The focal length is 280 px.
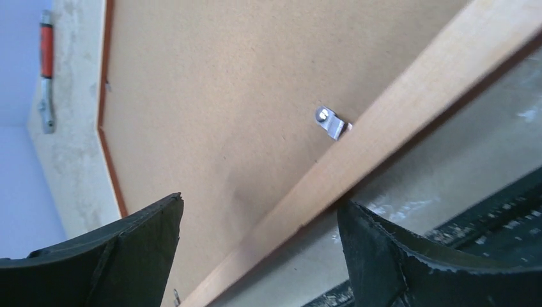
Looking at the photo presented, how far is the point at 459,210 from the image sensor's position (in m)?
0.176

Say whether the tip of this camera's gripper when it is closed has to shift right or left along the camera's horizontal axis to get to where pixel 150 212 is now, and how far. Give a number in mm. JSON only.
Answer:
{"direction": "left", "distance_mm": 43}

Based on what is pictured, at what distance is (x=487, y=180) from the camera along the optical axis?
166 millimetres

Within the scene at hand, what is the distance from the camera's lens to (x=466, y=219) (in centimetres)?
17.6

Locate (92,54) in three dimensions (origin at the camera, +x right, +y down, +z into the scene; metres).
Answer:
(-0.309, -0.172, 0.460)

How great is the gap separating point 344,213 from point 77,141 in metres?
0.581

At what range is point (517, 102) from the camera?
156mm

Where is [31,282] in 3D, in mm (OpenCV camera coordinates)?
(-48, 25, 54)

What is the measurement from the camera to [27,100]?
2.224 ft

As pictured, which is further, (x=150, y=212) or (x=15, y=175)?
(x=15, y=175)

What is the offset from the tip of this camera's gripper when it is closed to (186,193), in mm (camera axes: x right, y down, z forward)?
(-84, 15, 136)

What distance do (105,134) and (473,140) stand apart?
0.479m

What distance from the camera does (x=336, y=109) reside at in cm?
16.0

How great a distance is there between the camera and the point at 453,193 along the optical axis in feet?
0.582

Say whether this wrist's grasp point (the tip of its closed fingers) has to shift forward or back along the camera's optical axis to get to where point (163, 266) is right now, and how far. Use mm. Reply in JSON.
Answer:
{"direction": "back", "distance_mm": 29}

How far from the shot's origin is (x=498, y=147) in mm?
162

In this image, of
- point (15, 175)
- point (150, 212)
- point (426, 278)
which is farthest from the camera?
point (15, 175)

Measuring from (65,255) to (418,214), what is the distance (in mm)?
197

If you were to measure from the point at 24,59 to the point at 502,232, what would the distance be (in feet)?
2.837

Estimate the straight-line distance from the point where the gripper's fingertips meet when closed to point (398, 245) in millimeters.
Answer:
81

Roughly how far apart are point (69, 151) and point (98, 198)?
0.148 meters

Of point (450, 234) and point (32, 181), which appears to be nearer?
point (450, 234)

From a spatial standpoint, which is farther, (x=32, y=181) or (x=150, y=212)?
(x=32, y=181)

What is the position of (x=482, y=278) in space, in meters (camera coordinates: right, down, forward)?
(0.036, 0.021, 0.048)

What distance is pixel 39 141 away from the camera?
66.8 centimetres

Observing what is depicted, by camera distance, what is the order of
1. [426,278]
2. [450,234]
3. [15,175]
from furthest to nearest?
[15,175] → [450,234] → [426,278]

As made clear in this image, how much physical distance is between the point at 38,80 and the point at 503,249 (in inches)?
34.55
